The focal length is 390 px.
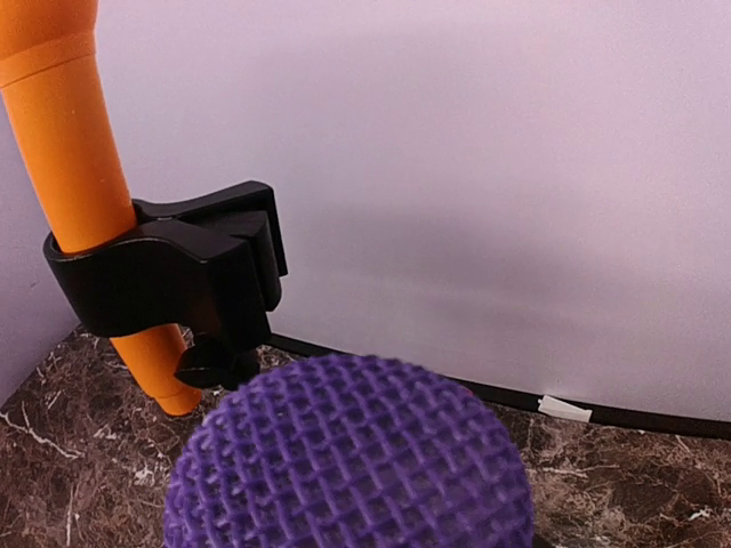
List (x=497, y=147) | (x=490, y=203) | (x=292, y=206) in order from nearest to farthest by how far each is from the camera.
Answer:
(x=497, y=147) < (x=490, y=203) < (x=292, y=206)

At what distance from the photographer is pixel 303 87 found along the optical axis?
30.1 cm

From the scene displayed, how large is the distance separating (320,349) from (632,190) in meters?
0.409

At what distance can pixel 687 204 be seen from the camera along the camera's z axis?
21.5 cm

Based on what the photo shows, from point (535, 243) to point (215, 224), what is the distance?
260mm

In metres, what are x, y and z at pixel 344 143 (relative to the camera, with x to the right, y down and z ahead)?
(-0.009, -0.111, 0.319)

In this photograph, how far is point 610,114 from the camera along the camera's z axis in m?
0.211

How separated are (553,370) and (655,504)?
184 mm

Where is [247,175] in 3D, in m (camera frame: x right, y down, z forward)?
(-0.112, -0.104, 0.390)

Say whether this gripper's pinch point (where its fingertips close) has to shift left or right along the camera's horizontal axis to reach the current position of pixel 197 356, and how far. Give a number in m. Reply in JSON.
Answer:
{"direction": "left", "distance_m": 0.062}

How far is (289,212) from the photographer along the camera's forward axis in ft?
1.300

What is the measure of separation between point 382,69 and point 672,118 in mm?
214

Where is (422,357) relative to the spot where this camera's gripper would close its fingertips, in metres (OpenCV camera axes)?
(0.078, 0.045, 0.351)

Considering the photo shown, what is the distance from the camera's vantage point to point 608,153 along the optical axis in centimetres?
22.7

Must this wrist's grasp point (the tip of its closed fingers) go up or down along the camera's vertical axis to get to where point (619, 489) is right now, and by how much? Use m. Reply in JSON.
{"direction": "down", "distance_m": 0.156}

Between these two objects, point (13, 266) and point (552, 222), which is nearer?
point (552, 222)

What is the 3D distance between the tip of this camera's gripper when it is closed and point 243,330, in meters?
0.058

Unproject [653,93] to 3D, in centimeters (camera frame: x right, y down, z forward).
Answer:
(19.7, -12.0, 18.6)

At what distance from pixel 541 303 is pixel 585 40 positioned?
0.739 feet

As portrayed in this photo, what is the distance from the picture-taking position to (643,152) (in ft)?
0.698

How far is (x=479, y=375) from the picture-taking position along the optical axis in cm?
42.0

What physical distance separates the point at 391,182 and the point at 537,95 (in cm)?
14.1

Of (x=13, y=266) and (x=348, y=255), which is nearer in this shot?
(x=348, y=255)

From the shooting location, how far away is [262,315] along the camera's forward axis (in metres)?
0.123

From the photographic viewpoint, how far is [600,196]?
249 mm

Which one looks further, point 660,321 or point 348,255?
point 348,255

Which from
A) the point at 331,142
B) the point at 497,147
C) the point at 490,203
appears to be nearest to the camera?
the point at 497,147
